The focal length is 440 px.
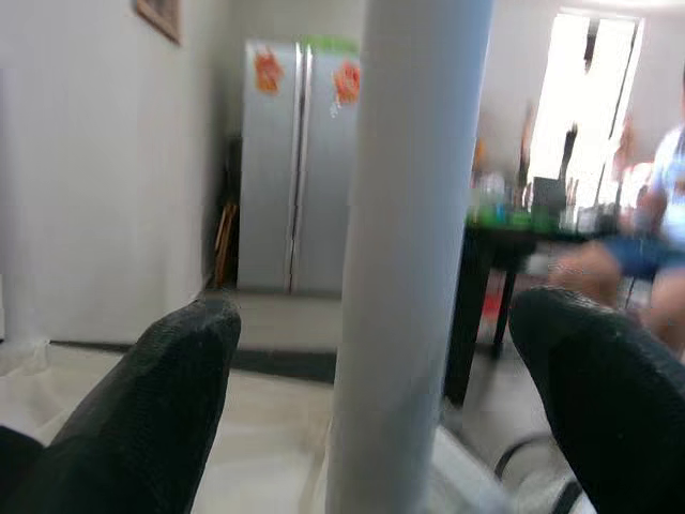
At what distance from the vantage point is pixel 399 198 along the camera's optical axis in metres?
0.089

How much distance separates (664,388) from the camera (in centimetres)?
6.3

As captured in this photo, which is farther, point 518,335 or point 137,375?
point 518,335

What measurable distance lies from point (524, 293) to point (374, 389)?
3.9 centimetres

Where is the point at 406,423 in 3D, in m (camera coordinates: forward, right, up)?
(0.094, 0.013, -0.036)

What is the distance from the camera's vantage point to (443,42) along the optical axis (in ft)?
0.272

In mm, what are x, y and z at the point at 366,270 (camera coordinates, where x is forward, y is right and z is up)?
(93, 4, -3)

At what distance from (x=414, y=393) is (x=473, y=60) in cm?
7.0

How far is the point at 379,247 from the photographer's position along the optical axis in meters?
0.091

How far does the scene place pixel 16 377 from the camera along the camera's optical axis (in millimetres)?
540

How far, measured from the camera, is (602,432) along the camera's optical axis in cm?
7.0

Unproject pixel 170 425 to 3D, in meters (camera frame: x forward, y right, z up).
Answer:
(0.067, -0.027, -0.026)

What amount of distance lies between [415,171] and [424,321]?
1.24 inches

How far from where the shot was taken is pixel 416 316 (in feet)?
0.302

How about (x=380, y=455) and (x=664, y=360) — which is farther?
(x=380, y=455)

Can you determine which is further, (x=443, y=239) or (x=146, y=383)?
(x=443, y=239)

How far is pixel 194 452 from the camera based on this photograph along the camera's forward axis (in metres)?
0.070

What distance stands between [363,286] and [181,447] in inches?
1.80

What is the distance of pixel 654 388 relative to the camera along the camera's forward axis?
6.4 cm

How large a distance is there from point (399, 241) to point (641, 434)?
0.168 feet
